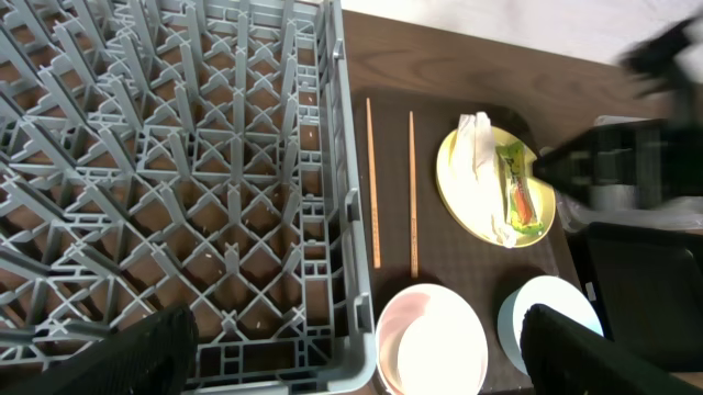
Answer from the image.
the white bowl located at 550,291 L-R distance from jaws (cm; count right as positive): +23.3
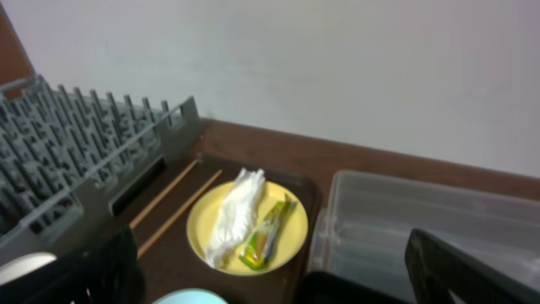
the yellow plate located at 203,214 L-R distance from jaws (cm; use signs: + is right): -10.7
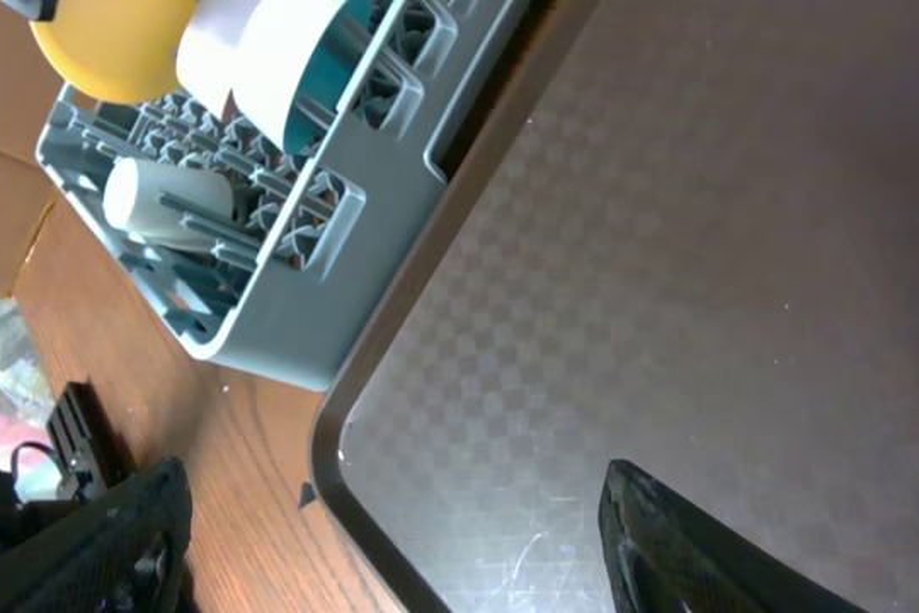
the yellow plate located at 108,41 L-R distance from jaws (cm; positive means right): -20.6
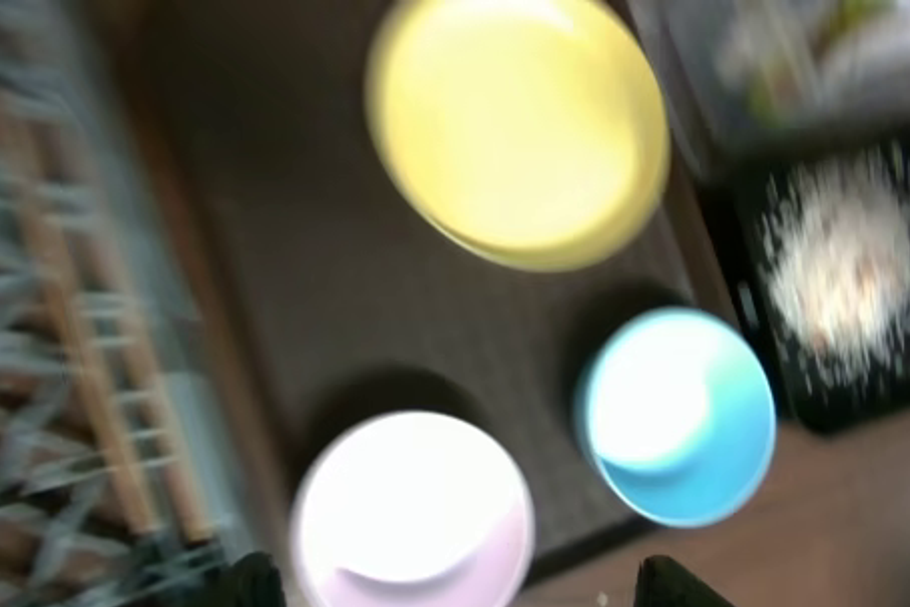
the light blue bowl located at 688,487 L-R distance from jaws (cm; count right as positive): +14.5
